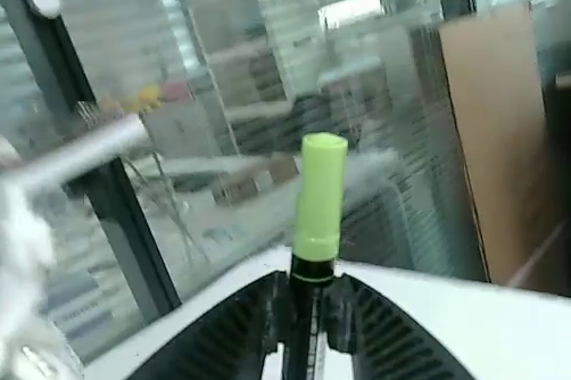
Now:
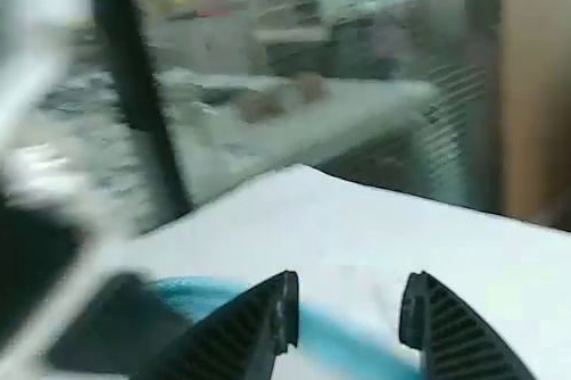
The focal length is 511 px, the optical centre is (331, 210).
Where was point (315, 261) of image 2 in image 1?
hidden
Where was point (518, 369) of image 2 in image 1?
on the gripper
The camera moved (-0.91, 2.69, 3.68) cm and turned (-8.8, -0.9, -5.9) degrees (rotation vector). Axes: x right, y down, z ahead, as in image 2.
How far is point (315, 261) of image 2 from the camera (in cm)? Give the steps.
Same point in image 1: hidden, so can't triangulate
Depth by eye ≈ 51.1 cm
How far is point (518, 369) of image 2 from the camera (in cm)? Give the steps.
Same point in image 1: it moves with the camera, so can't triangulate
Depth by eye ≈ 9.8 cm
